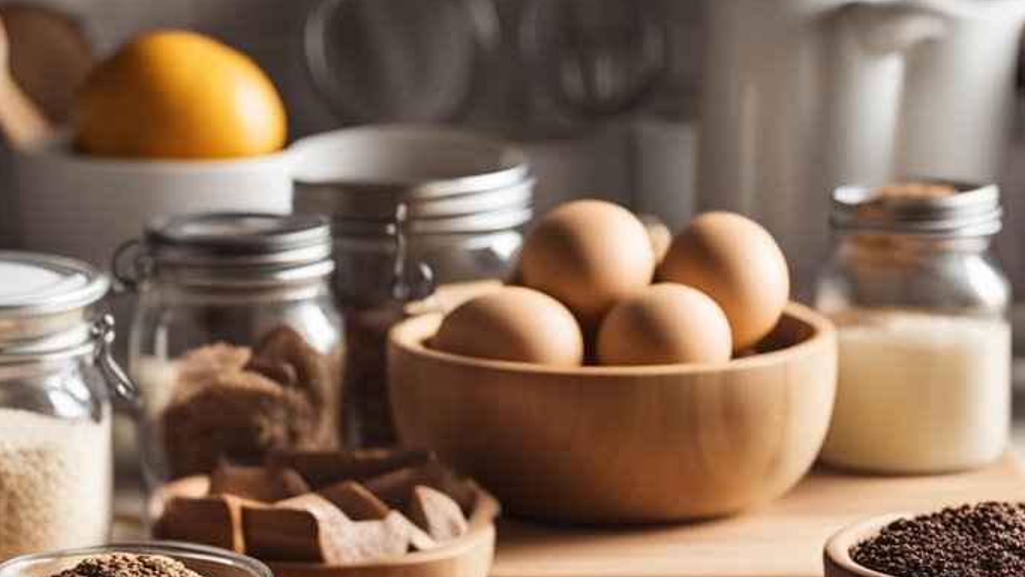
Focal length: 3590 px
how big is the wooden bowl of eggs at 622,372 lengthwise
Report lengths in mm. 202 mm
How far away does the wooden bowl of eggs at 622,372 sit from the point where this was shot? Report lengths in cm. 160.0 cm
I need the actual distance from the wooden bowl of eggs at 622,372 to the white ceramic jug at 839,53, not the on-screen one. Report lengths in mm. 412 mm
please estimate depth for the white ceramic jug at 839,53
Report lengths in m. 1.944 m
